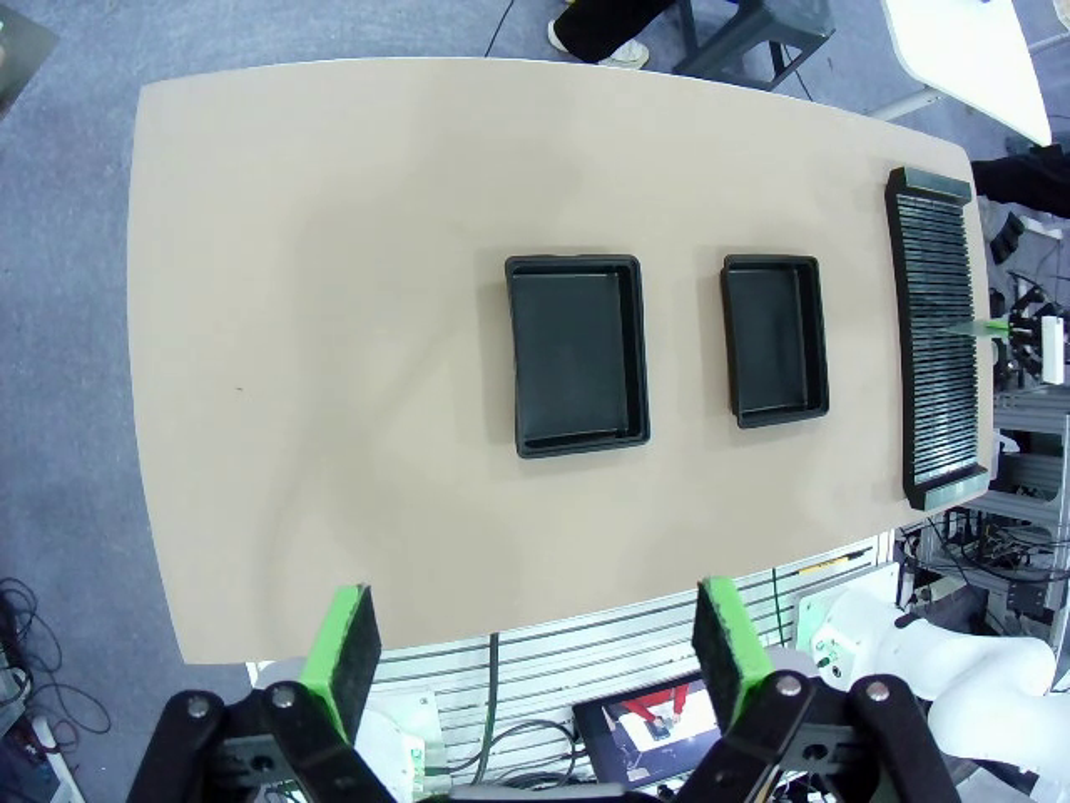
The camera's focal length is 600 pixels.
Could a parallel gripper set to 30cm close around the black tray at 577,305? Yes.
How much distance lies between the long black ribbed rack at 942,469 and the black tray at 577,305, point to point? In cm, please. 61.4cm.
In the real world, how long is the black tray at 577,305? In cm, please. 18.9cm.
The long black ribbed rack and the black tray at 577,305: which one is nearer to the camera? The black tray.
